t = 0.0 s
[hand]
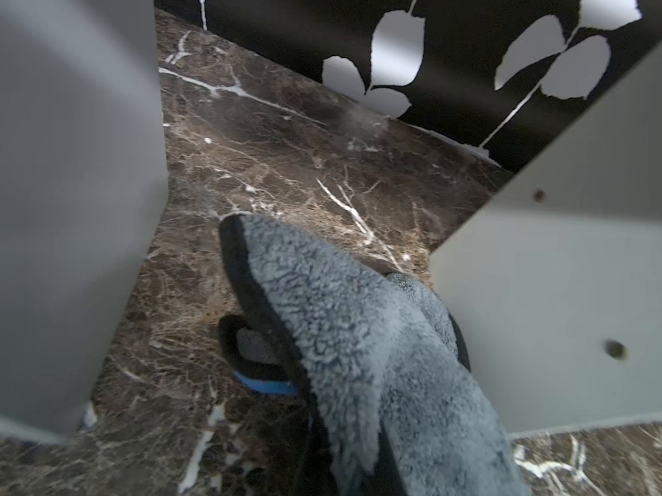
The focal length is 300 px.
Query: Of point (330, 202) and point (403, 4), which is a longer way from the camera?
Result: point (403, 4)
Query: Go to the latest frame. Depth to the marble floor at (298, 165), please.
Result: 30.8cm
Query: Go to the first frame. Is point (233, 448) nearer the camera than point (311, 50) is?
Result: yep
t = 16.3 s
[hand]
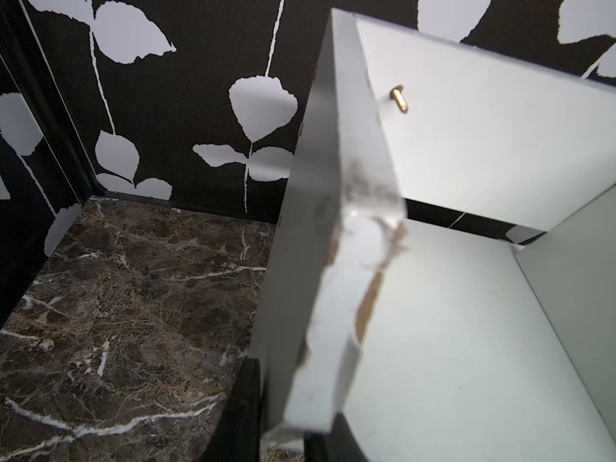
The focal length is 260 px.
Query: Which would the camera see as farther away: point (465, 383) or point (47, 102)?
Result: point (47, 102)
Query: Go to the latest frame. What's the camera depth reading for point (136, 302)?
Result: 35.4cm
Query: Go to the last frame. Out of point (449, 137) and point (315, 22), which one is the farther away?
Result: point (315, 22)
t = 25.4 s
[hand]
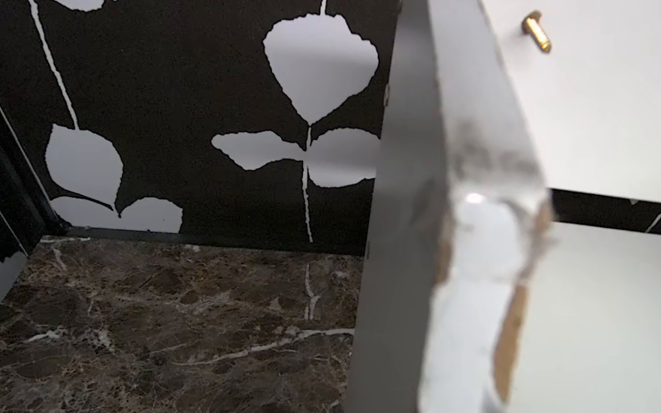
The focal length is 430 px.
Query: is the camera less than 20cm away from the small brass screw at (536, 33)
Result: yep
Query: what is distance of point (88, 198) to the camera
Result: 52.9cm
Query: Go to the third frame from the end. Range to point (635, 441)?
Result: 27.4cm
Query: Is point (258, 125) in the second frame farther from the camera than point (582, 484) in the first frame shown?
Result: yep
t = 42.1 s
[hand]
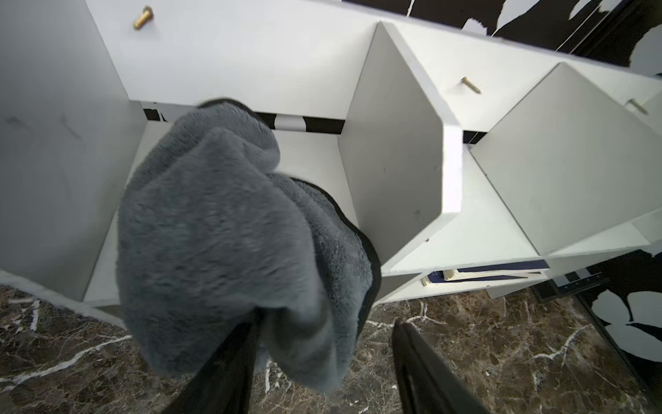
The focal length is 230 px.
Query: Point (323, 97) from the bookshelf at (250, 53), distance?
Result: 7.0cm
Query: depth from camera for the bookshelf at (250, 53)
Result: 17.0cm
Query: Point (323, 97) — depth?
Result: 21.4cm
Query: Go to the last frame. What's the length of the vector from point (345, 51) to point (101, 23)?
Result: 16.2cm
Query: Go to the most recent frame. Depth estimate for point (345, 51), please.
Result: 18.4cm
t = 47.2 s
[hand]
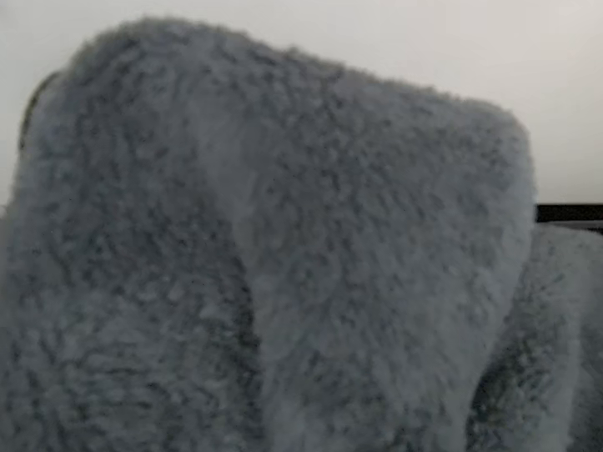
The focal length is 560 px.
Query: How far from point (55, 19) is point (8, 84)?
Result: 1.7cm
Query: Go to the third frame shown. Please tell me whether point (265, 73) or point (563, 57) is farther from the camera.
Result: point (265, 73)
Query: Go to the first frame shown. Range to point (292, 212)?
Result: 27.3cm
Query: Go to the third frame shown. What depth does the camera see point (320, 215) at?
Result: 52.3cm
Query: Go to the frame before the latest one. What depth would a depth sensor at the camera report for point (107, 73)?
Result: 15.5cm
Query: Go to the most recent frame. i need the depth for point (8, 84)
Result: 12.2cm
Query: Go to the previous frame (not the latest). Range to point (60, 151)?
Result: 12.1cm
